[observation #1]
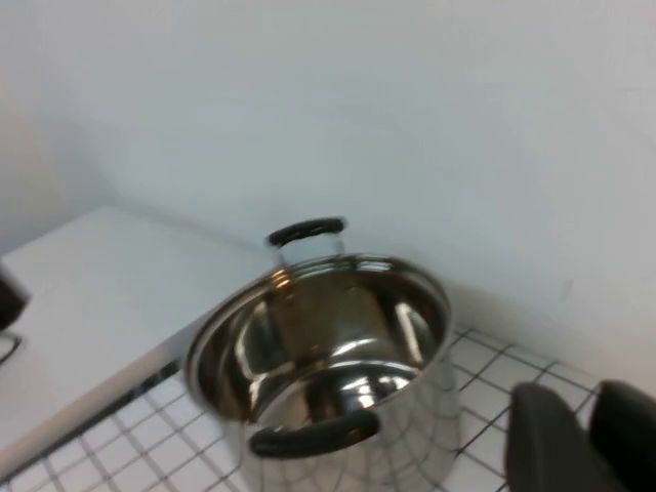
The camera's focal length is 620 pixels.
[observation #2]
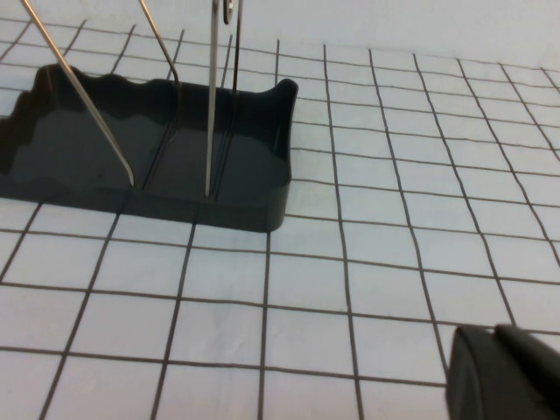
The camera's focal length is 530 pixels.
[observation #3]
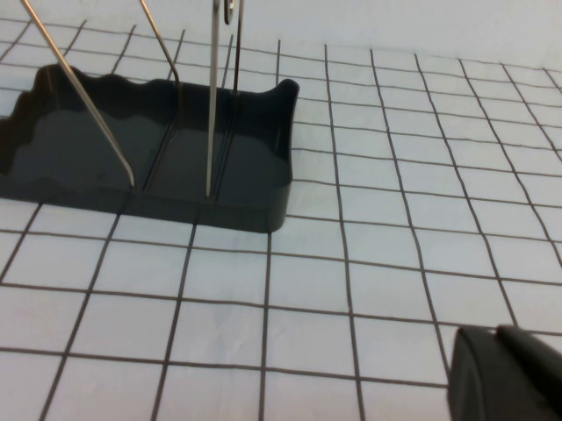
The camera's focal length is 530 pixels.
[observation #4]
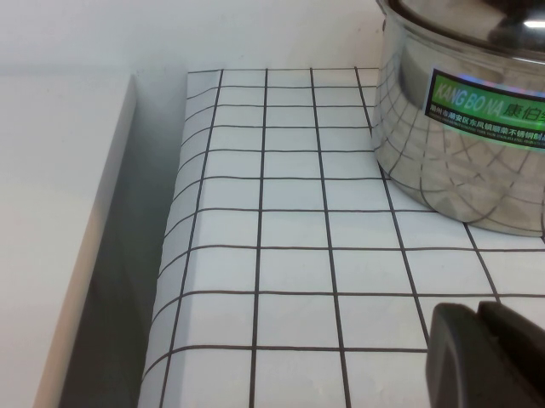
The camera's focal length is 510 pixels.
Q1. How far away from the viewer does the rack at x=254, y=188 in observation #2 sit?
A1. It's 383 mm away.

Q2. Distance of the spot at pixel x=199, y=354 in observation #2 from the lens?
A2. About 275 mm from the camera.

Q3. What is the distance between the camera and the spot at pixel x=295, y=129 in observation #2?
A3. Looks like 439 mm.

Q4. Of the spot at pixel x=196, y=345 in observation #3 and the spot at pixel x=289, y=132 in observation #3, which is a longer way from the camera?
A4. It's the spot at pixel x=289, y=132 in observation #3.

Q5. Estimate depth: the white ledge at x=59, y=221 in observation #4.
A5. Estimated at 345 mm.

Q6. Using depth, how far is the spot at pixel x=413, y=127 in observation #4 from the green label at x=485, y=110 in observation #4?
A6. Straight line: 55 mm.

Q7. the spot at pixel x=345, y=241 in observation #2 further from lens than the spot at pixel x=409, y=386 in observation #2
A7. Yes.

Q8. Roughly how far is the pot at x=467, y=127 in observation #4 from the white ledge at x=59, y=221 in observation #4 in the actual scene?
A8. ~268 mm

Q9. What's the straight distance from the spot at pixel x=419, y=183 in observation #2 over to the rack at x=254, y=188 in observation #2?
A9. About 126 mm apart.

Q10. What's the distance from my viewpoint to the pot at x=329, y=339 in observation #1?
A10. That's 641 mm.

